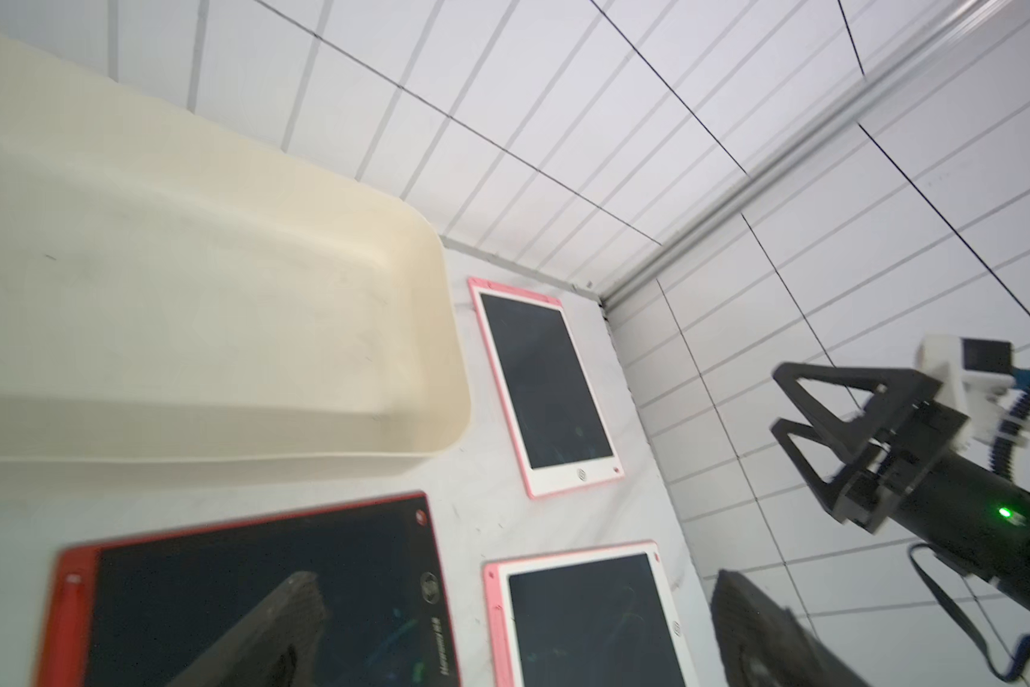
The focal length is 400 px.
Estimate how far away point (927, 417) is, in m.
0.250
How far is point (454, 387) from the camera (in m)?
0.361
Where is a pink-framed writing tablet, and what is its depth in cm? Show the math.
Location: (561, 438)
Edge pixels: (517, 288), (577, 488)
Size in the image = sqrt((577 - 517)**2 + (488 - 288)**2) = 209 px
True size ~ 27.6 cm
Depth = focal length * true size / size in the image = 400 * 27.6 / 209 = 52.8 cm
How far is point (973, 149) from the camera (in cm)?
44.8
